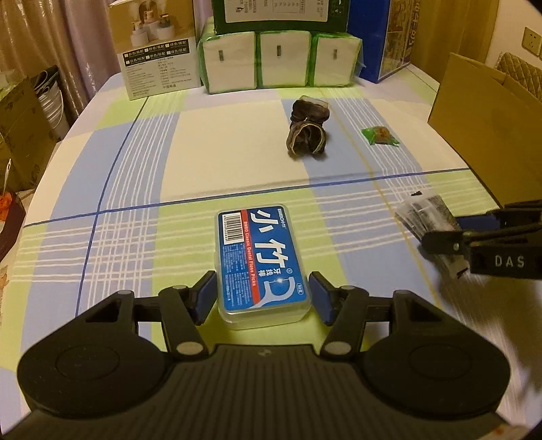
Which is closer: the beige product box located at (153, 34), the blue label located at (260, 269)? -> The blue label
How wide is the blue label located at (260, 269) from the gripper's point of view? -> 4.5 cm
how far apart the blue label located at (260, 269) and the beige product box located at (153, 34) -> 37.3 cm
